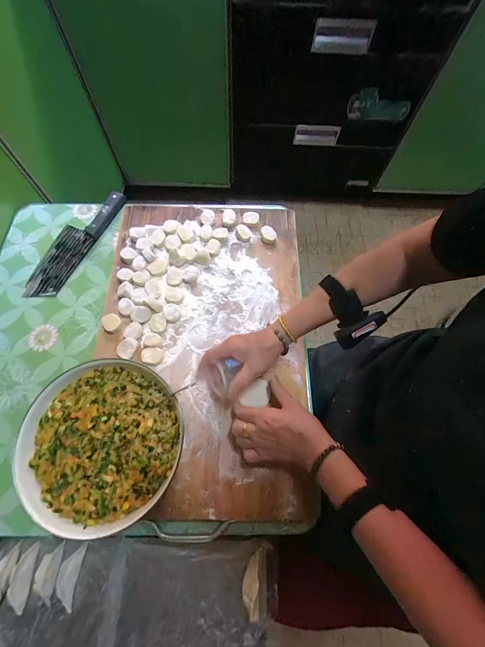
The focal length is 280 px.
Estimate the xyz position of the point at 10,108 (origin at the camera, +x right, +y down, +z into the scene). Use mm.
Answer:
(-696, -646, 829)

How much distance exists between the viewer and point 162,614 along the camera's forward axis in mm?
387

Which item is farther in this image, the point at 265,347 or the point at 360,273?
the point at 265,347

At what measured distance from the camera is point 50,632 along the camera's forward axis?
37.5 centimetres

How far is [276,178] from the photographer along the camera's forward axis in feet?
3.81

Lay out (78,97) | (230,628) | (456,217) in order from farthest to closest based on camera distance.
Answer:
(78,97) → (230,628) → (456,217)

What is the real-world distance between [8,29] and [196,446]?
107.7 centimetres

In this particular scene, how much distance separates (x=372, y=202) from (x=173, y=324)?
111.7 centimetres

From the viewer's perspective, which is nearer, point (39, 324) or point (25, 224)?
point (39, 324)

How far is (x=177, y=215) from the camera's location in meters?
0.57

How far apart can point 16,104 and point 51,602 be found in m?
1.20

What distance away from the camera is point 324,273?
1053 mm

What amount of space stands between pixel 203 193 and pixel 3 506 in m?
1.18

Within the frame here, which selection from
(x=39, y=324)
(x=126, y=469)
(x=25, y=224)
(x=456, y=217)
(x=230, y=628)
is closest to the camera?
(x=456, y=217)

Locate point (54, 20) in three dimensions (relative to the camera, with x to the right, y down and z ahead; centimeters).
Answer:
(-47.0, -75.7, 69.0)

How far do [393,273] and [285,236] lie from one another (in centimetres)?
27.5

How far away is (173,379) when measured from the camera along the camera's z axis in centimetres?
45.5

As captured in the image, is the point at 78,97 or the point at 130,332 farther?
the point at 78,97

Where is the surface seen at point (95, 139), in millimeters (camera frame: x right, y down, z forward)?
(-545, -682, 1022)

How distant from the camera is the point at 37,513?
31.5 centimetres

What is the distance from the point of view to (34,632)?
0.38 meters

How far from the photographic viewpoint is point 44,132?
0.94m

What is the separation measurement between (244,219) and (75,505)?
0.52m
